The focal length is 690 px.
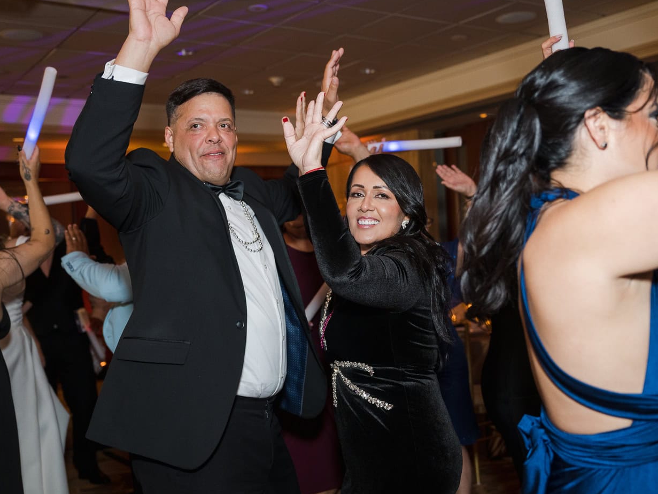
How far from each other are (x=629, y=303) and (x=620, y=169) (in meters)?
0.22

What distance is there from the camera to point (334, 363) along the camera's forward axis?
85.7 inches

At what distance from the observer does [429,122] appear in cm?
846

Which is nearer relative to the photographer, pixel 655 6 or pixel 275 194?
pixel 275 194

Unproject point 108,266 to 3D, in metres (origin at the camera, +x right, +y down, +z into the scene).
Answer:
(-1.01, 0.09, 3.18)

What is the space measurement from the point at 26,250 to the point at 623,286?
2.50 meters

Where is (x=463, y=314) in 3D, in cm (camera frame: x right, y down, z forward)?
(90, 45, 459)

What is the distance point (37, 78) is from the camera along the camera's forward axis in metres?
7.42

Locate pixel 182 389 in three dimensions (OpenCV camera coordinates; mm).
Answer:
(-383, 371, 1804)

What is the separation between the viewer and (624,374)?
1.09 meters

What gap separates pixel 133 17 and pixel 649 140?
3.93ft

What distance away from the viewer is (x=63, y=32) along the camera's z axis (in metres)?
5.90

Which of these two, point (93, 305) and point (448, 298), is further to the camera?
point (93, 305)

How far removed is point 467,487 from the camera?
3.22 metres

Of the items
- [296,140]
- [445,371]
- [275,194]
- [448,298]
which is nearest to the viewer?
[296,140]

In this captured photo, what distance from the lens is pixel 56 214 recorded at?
1077 centimetres

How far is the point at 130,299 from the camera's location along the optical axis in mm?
3122

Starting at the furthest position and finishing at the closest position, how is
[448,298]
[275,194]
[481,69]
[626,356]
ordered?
[481,69] → [275,194] → [448,298] → [626,356]

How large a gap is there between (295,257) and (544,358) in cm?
216

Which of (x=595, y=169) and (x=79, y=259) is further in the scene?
(x=79, y=259)

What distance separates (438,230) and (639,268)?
8.58 meters

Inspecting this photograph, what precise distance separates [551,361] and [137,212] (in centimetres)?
115

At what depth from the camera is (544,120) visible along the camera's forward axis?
1156mm
